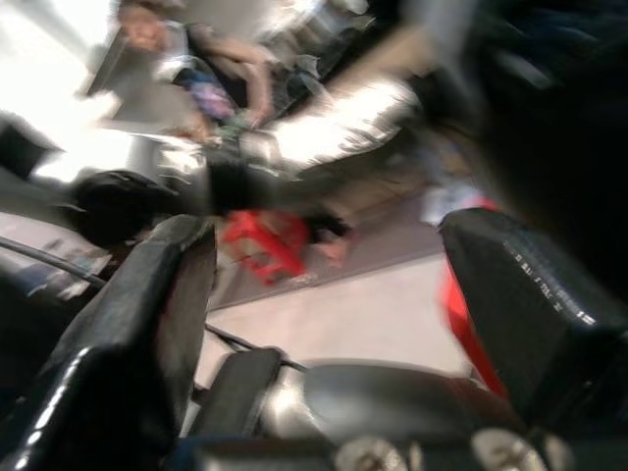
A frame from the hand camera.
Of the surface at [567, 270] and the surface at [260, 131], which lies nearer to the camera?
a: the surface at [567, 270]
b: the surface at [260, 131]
a
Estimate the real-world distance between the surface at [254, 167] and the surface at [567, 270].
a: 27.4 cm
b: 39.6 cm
a
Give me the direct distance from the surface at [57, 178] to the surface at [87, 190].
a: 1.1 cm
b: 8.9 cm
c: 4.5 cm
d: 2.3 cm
d
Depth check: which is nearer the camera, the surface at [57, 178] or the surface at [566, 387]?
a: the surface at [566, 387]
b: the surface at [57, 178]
a
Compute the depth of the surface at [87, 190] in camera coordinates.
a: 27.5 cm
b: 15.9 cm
a
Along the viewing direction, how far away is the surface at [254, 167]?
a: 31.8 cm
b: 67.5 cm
a
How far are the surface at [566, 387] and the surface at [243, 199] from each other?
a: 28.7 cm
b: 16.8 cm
a
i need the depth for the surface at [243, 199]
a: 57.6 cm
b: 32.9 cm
b
